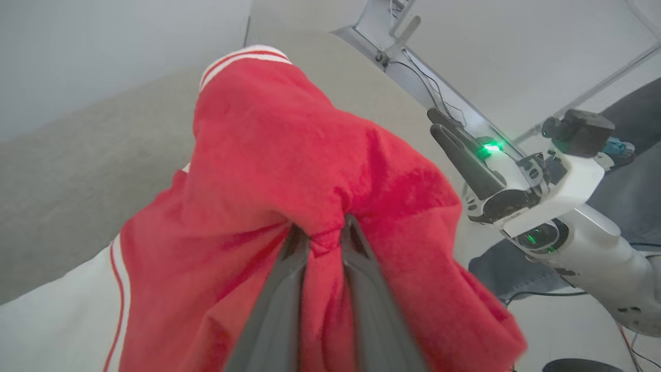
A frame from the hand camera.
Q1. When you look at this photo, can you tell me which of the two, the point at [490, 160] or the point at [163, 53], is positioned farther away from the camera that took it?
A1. the point at [163, 53]

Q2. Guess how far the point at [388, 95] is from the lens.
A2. about 62.3 cm

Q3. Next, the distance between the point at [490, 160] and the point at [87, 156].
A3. about 40.2 cm

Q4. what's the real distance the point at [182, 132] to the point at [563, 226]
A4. about 42.2 cm

